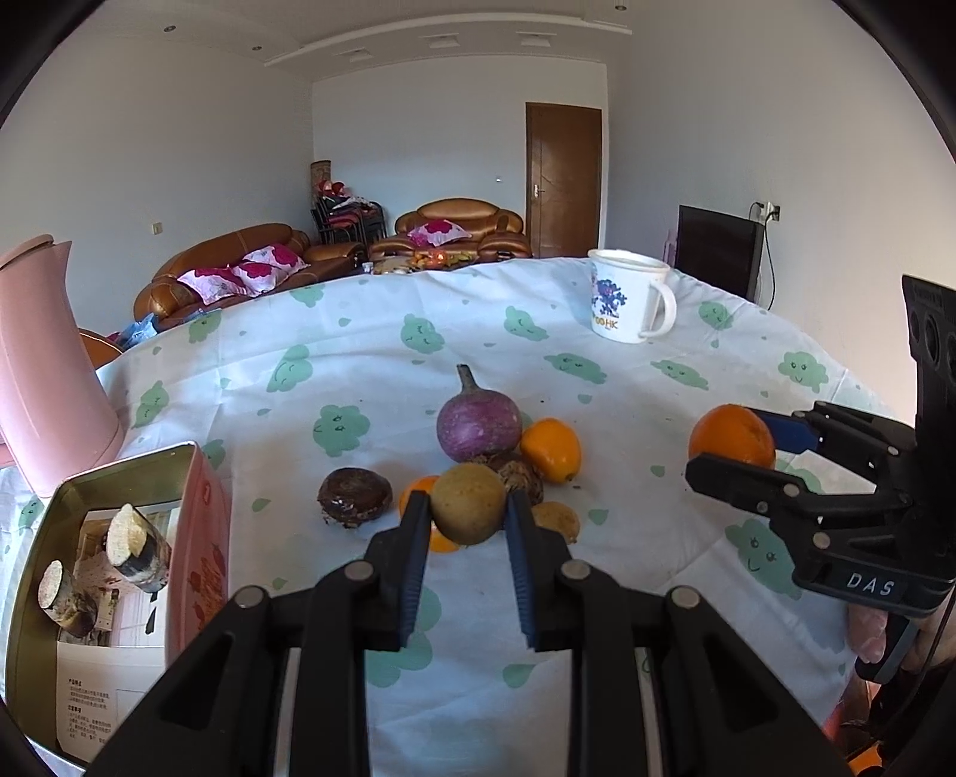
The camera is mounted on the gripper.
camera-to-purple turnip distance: 20 centimeters
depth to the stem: 23 centimeters
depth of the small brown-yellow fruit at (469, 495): 11 centimeters
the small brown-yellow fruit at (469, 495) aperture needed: 2 centimeters
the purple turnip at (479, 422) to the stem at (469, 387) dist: 3 centimeters
